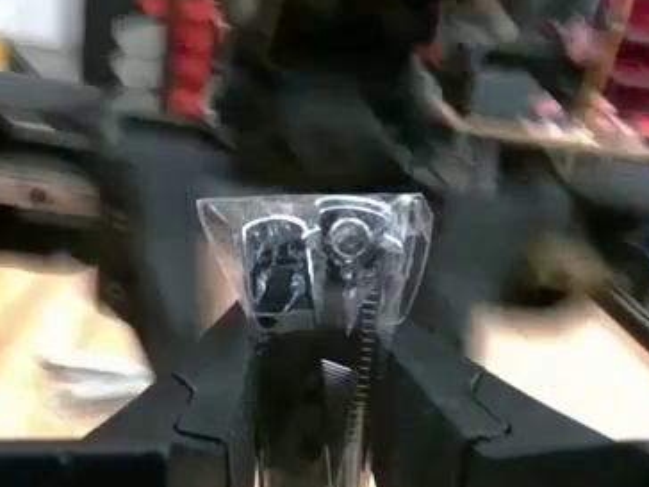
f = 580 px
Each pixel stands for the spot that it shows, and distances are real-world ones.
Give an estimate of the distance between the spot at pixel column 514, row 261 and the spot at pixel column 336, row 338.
That's roughly 8.3 cm.

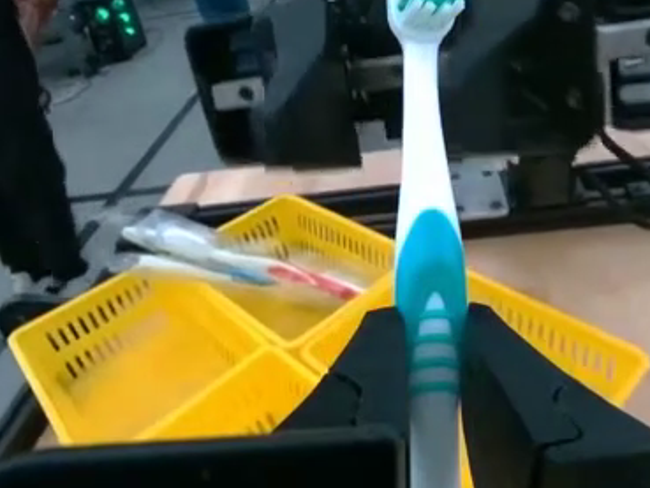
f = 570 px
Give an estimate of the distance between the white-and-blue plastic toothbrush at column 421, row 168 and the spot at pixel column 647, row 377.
That's roughly 29.4 cm.

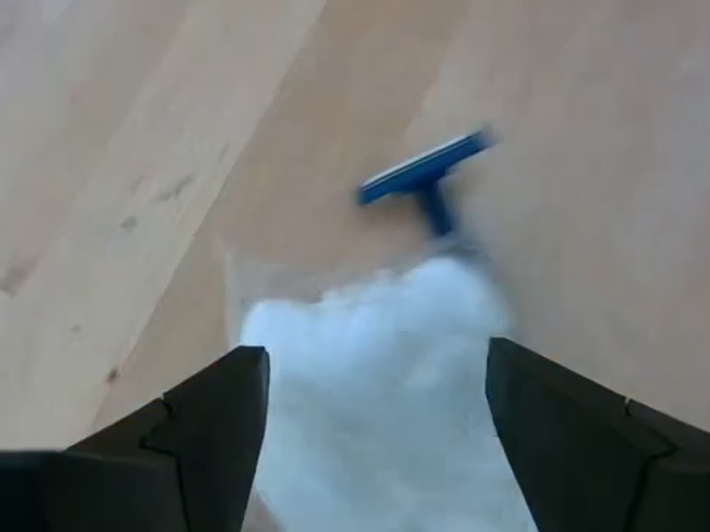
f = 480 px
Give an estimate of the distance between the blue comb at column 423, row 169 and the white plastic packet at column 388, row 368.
That's roughly 5.9 cm.

